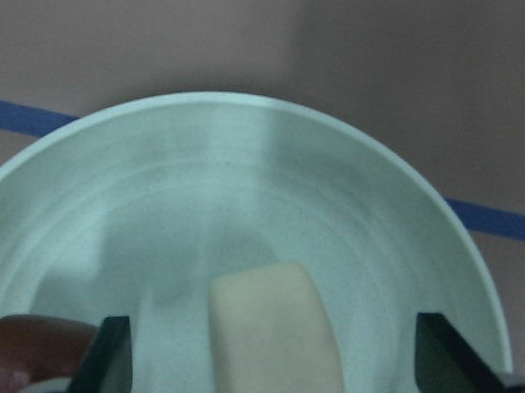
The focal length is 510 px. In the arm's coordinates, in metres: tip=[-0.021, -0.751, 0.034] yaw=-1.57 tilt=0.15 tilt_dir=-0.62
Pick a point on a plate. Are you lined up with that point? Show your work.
Plate: pixel (150, 198)
Where the gripper would land: (267, 325)
Gap right in the image ~ -0.039 m
Gap up in the image ~ 0.041 m
Image right, in the arm's axes = (cos(yaw), sin(yaw)) = (cos(-1.57), sin(-1.57)) = (0.001, -1.000)
Image up, in the arm's axes = (-sin(yaw), cos(yaw)) = (1.000, 0.001)
Move = gap right * image right + gap up * image up = -0.039 * (0.001, -1.000) + 0.041 * (1.000, 0.001) = (0.041, 0.039) m
Goal = tip + move = (-0.021, -0.751) + (0.041, 0.039) = (0.020, -0.712) m
Length of the move = sqrt(0.041**2 + 0.039**2) = 0.057 m
Lined up (within 0.02 m)? 0.057 >= 0.02, so no
